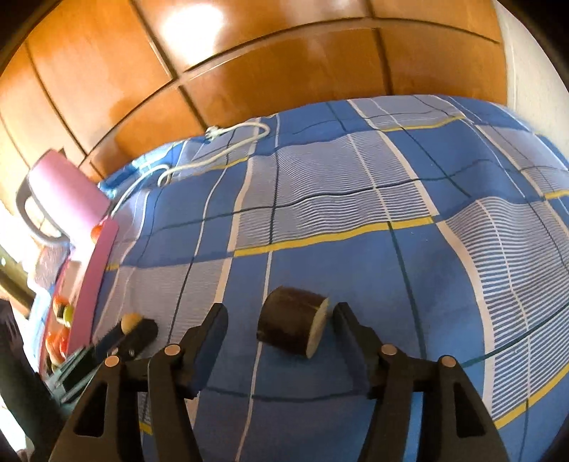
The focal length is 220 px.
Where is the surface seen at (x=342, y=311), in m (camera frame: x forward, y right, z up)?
(0.101, 0.031, -0.031)

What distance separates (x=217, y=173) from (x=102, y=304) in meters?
0.231

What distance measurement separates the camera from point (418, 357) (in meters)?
0.082

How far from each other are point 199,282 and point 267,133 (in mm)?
243

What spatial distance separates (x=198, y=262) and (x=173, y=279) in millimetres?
30

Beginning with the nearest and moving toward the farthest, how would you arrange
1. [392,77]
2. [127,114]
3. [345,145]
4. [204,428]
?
[204,428], [345,145], [392,77], [127,114]

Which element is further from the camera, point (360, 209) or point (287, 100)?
point (287, 100)

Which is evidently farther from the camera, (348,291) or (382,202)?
(382,202)

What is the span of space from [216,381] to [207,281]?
0.268 feet

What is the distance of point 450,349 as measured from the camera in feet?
0.242

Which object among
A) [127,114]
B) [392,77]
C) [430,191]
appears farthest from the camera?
[127,114]

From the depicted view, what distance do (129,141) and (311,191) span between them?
1.629ft

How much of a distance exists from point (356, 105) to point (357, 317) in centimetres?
33.1

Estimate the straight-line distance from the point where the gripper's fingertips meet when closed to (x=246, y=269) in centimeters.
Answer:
4.7

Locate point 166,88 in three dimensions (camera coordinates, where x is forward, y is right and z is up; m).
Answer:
(0.316, -0.233, 0.329)

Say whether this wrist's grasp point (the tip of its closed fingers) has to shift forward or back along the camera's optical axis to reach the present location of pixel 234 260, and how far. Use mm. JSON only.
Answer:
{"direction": "forward", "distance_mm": 45}

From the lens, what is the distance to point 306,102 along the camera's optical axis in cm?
34.9

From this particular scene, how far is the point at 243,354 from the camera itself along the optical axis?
12.1 centimetres

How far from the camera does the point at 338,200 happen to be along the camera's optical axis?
0.577ft

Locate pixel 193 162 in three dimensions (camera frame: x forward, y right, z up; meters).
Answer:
(0.317, -0.139, 0.139)

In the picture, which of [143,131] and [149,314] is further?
[143,131]

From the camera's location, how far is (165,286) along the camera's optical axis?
184mm

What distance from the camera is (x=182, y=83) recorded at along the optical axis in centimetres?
31.2

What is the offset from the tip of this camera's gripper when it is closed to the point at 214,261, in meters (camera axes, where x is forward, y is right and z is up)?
(0.053, -0.057, 0.025)

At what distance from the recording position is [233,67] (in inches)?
11.56

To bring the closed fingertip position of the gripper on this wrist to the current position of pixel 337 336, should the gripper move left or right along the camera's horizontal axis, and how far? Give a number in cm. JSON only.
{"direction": "right", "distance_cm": 2.9}

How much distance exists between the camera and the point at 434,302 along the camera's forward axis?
0.098 meters
